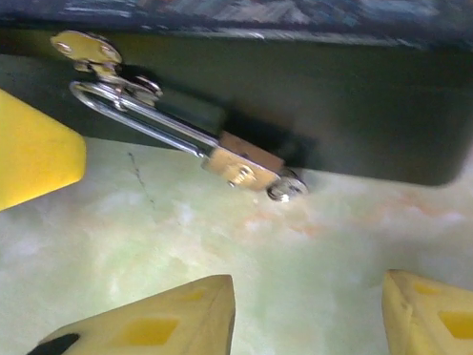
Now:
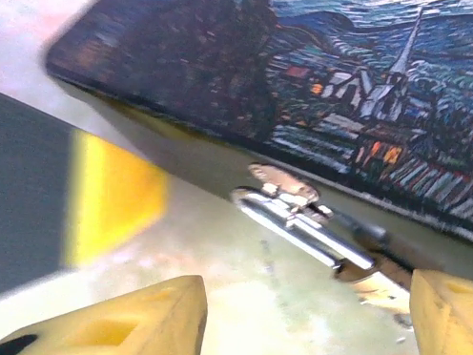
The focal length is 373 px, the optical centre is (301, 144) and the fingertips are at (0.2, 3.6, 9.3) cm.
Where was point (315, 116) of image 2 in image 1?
out of view
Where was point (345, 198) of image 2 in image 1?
[133, 37]
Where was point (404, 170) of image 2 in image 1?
[179, 1]
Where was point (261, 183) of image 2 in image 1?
[73, 63]
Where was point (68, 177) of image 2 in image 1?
out of view
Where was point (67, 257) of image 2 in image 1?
out of view
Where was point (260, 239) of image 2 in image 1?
[126, 152]
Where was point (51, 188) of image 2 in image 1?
out of view
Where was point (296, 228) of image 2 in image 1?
[130, 111]
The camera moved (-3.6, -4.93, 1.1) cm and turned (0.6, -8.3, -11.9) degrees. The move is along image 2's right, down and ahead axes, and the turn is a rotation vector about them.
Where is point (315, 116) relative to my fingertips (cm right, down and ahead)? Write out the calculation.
Match in image 1: out of view, so can't triangulate
Depth ≈ 10.8 cm
Right of the camera = (x − centre x) × depth / focal length = (315 − 301) × 10.8 / 373 = 0.4 cm
Down from the camera = (y − centre y) × depth / focal length = (116 − 144) × 10.8 / 373 = -0.8 cm
From the fingertips = (right, down, depth) − fingertips = (0.4, -0.8, 10.8) − (0.2, 3.6, 9.3) = (0.2, -4.4, 1.5) cm
Is that point where the fingertips would close? no
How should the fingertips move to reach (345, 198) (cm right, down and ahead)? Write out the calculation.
Match in image 1: (133, 37)
Lens distortion: small
With the camera's turn undone = (133, 37) rotated by (-0.6, 8.3, 11.9) degrees = (218, 21)
Disparity in y = 21 − 198 = -177 px
Pixels from centre = 21 − 144 = -123 px
Depth = (focal length × move down − pixels from centre × move ahead) / disparity = (373 × (-4.93) − (-123) × 1.1) / (-177) = (-1838.89 − (-135.3)) / (-177) = -1703.59 / (-177) = 9.6 cm
Right of the camera = (x − centre x) × depth / focal length = (345 − 301) × 9.6 / 373 = 1.1 cm
Down from the camera = (y − centre y) × depth / focal length = (198 − 144) × 9.6 / 373 = 1.4 cm
From the fingertips = (right, down, depth) − fingertips = (1.1, 1.4, 9.6) − (0.2, 3.6, 9.3) = (0.9, -2.2, 0.3) cm
Is that point where the fingertips would close? no
